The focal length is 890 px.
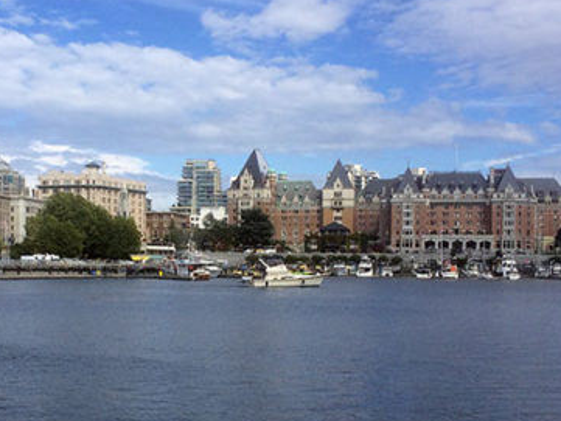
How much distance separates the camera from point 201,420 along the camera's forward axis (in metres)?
21.7

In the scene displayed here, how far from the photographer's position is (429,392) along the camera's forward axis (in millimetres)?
27118

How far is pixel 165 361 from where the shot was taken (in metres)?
33.2

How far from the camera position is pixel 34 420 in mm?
21070

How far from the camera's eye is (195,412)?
892 inches
